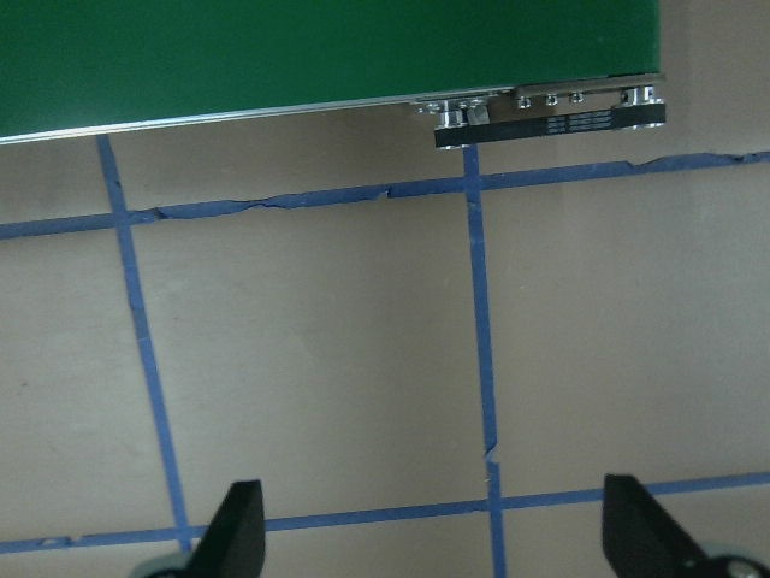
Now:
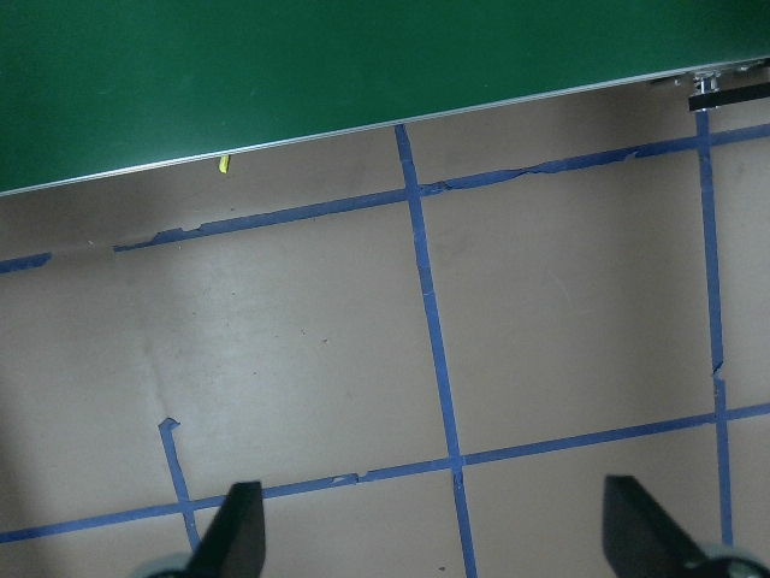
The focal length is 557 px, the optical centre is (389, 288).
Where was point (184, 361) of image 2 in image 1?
out of view
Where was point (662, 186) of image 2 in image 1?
[422, 232]
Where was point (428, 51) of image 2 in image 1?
[63, 53]
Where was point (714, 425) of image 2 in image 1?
[486, 514]
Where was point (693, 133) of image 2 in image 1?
[460, 173]
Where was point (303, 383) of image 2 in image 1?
[1, 431]
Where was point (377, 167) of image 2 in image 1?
[76, 187]
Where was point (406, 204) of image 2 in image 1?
[113, 232]
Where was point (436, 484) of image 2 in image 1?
[161, 557]
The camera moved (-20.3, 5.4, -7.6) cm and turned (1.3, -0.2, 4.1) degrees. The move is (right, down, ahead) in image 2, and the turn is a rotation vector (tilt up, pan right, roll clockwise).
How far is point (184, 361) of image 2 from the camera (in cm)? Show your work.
Same point in image 1: out of view, so can't triangulate
Depth ≈ 48.0 cm
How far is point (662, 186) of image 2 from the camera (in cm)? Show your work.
Same point in image 1: (422, 232)
Lens distortion: small
Without the rotation = (422, 232) rotated by (-1.3, 0.2, -4.1) degrees = (420, 242)
Shift in x = 420 - 662 = -242 px
Pixels from centre = 420 - 389 = 31 px
Depth = (focal length * move right - pixels from centre * move ahead) / shift = (557 * (-20.3) - 31 * (-7.6)) / (-242) = (-11307.1 - (-235.6)) / (-242) = -11071.5 / (-242) = 45.8 cm
